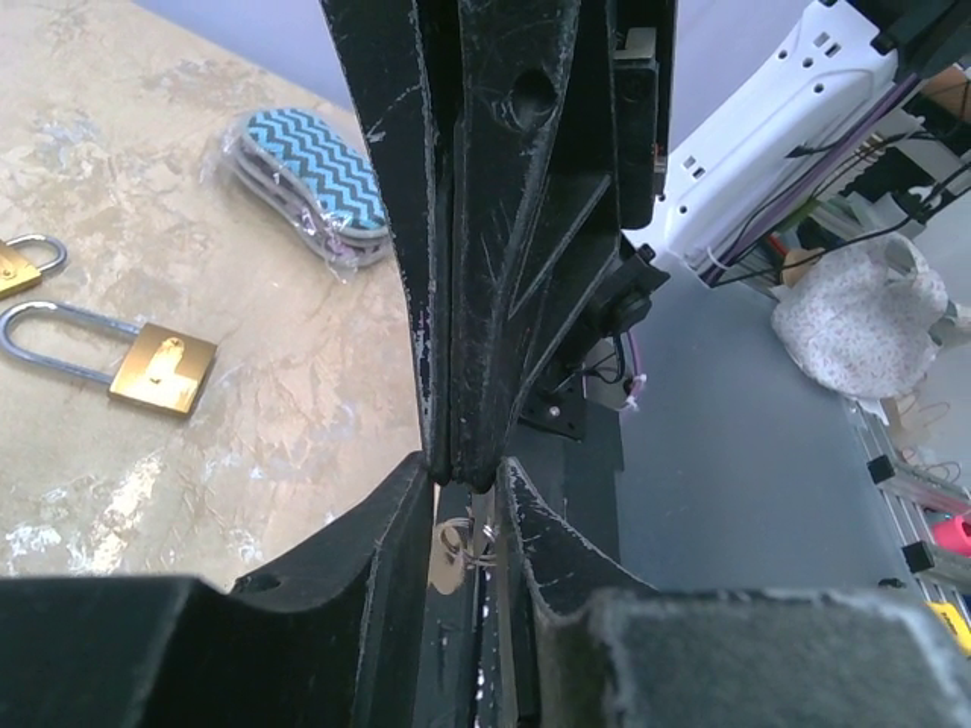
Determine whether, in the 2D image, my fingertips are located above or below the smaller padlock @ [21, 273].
below
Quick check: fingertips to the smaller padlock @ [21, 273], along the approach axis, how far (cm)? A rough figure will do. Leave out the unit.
21
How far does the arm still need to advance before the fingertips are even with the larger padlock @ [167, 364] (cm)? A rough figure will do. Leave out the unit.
17
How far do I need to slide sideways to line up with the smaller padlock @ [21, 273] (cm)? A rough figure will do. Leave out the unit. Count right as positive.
-28
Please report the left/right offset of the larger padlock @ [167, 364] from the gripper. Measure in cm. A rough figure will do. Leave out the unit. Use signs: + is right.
-20
